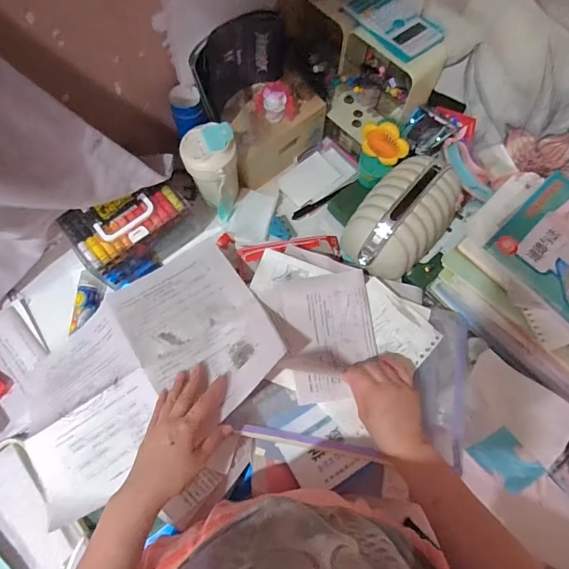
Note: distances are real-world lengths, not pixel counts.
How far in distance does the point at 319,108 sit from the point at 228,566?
0.682 m

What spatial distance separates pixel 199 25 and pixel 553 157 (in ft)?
1.907

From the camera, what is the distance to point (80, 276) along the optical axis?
0.678 metres

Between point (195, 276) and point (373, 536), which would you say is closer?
point (373, 536)

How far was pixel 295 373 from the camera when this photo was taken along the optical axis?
0.586 meters

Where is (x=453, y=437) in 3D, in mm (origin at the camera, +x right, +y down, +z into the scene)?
(237, 216, 543)

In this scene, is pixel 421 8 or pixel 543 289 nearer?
pixel 543 289

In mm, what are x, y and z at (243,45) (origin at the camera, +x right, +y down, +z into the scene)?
(-68, -401, 652)

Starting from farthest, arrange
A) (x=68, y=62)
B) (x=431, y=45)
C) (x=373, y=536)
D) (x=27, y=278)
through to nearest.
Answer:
(x=27, y=278), (x=431, y=45), (x=68, y=62), (x=373, y=536)

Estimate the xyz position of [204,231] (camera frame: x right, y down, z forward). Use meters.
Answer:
(-0.151, -0.100, 0.730)

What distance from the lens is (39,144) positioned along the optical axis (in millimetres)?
452

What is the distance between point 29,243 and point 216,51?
1.484 feet

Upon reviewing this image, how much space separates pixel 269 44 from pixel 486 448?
72.7 centimetres

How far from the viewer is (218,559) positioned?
12.41 inches

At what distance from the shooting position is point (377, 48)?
0.597 meters

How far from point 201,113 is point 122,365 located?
42.5 centimetres

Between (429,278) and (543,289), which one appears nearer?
(543,289)

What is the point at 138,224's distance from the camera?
2.052 feet

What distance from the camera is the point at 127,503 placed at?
15.76 inches

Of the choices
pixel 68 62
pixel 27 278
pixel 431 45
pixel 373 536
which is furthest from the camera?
pixel 27 278

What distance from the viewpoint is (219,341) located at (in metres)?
0.573

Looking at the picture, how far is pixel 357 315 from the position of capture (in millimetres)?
607

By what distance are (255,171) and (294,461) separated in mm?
491
